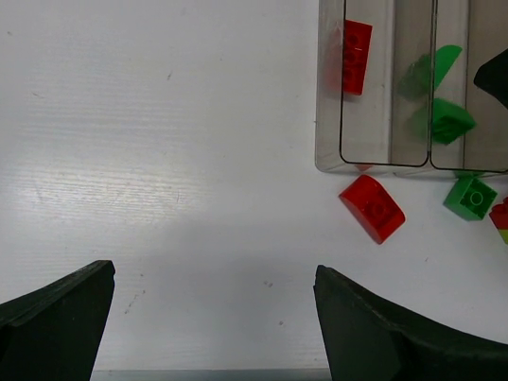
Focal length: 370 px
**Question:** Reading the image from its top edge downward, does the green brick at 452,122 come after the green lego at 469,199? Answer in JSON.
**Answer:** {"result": "no"}

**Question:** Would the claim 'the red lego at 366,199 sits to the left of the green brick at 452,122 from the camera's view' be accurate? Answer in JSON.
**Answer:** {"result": "yes"}

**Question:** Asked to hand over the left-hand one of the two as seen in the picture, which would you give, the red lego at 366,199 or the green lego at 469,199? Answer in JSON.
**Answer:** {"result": "the red lego"}

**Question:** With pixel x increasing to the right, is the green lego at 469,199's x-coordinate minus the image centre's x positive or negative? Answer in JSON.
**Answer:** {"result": "positive"}

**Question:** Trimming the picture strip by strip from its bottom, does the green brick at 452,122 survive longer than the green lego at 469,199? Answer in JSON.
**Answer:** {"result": "yes"}

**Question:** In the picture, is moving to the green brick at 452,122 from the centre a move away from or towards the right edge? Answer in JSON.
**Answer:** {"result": "towards"}

